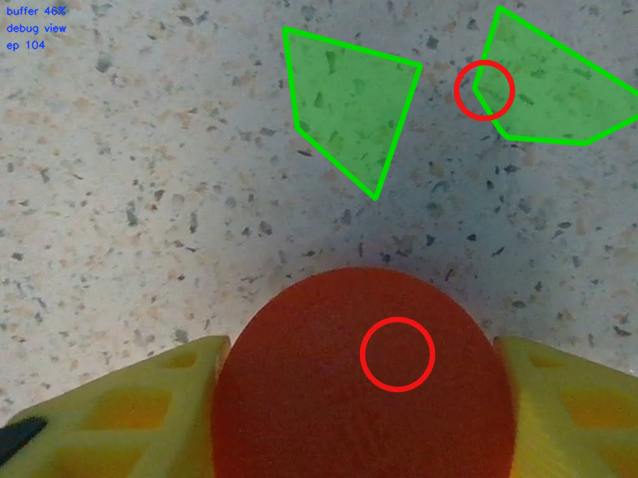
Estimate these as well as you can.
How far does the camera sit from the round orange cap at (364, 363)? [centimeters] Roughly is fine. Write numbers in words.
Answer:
eight centimetres
